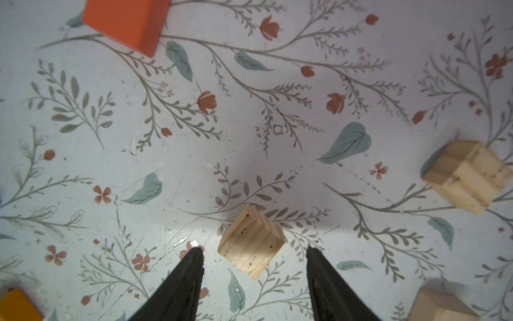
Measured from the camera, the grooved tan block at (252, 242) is 10.2 centimeters away.
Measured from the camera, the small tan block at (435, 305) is 11.7 centimeters away.
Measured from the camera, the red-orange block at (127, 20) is 9.0 centimeters away.
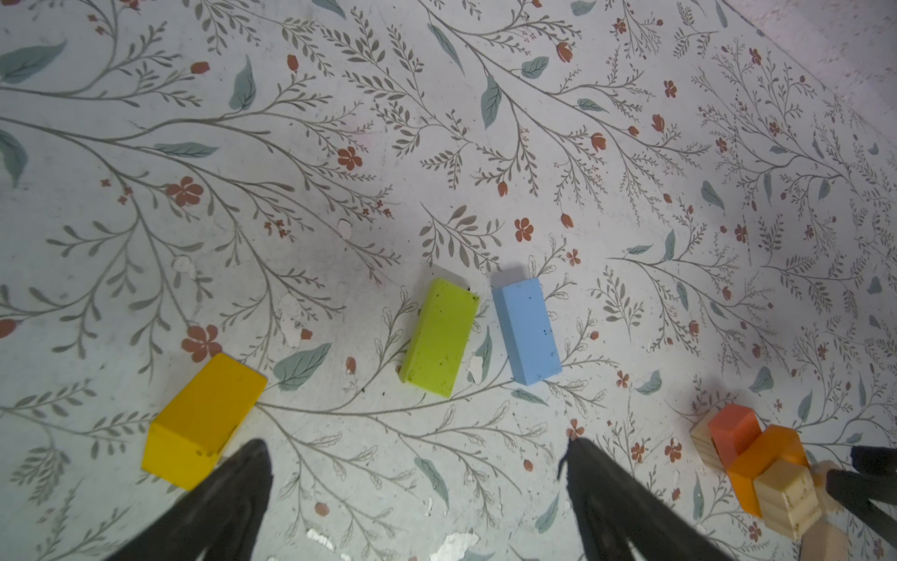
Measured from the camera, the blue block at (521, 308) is 20.4 centimeters away.
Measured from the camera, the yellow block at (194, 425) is 13.8 centimeters away.
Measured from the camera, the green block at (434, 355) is 18.3 centimeters away.
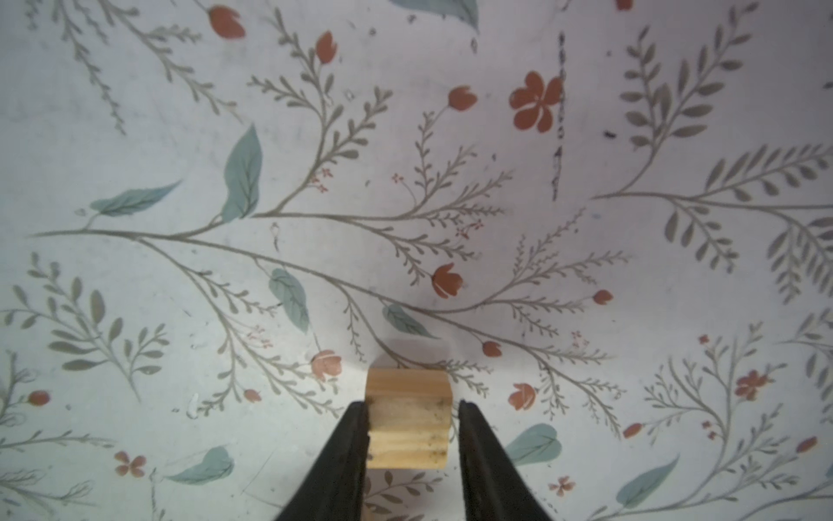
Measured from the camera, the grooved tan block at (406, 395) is 9.4 centimeters away.
